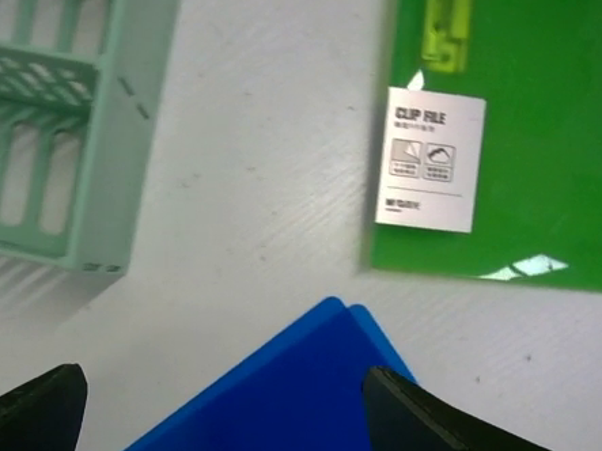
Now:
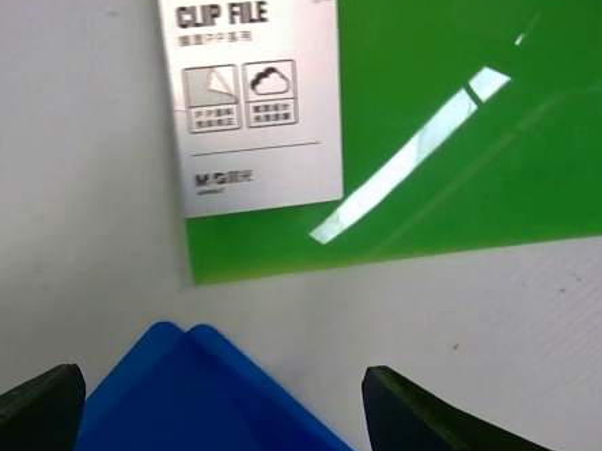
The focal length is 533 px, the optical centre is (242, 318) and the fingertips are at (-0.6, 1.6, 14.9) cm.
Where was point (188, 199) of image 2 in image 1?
[379, 211]
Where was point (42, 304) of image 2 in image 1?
[257, 269]
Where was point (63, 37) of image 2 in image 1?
[321, 114]
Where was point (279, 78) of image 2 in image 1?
[445, 155]
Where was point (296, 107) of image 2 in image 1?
[452, 173]
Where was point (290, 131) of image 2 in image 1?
[446, 185]
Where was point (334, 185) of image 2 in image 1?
[466, 223]
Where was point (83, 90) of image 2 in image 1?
[324, 144]
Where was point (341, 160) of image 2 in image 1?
[473, 209]
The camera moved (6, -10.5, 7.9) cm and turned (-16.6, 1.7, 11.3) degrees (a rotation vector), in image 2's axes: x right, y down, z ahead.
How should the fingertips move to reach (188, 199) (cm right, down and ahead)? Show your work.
In image 1: (379, 211)
Lens distortion: small
With the camera's turn undone = (379, 211) rotated by (16.6, -1.7, -11.3) degrees = (335, 10)
Shift in y = 10 - 199 = -189 px
Pixels from centre = 10 - 318 = -308 px
Depth = (focal length · move down - pixels from centre · move ahead) / shift = (533 · (-10.5) - (-308) · 7.9) / (-189) = (-5596.5 - (-2433.2)) / (-189) = -3163.3 / (-189) = 16.7 cm
Right of the camera = (x - centre x) · depth / focal length = (188 - 242) · 16.7 / 533 = -1.7 cm
Down from the camera = (y - centre y) · depth / focal length = (199 - 318) · 16.7 / 533 = -3.7 cm
Offset = (right, down, depth) - fingertips = (-1.7, -3.7, 16.7) - (-0.6, 1.6, 14.9) = (-1.1, -5.3, 1.8) cm
Between the fingers? no
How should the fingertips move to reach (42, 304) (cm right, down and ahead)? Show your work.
In image 1: (257, 269)
Lens distortion: small
With the camera's turn undone = (257, 269) rotated by (16.6, -1.7, -11.3) degrees = (215, 105)
Shift in y = 105 - 304 = -199 px
Pixels from centre = 105 - 318 = -213 px
Depth = (focal length · move down - pixels from centre · move ahead) / shift = (533 · (-10.5) - (-213) · 7.9) / (-199) = (-5596.5 - (-1682.7)) / (-199) = -3913.8 / (-199) = 19.7 cm
Right of the camera = (x - centre x) · depth / focal length = (42 - 242) · 19.7 / 533 = -7.4 cm
Down from the camera = (y - centre y) · depth / focal length = (304 - 318) · 19.7 / 533 = -0.5 cm
Offset = (right, down, depth) - fingertips = (-7.4, -0.5, 19.7) - (-0.6, 1.6, 14.9) = (-6.8, -2.1, 4.8) cm
Between the fingers? no
